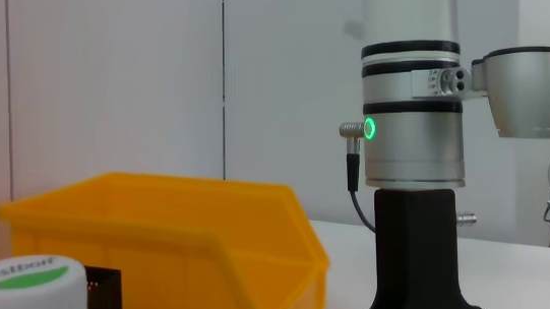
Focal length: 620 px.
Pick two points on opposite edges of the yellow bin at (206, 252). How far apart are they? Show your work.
True size ≈ 23.7 cm
Opposite edges: (13, 248), (322, 248)
Apparent size = 322 - 13 = 309 px
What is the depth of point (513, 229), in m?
0.777
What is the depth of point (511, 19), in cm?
77.0
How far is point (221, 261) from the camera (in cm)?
39.4
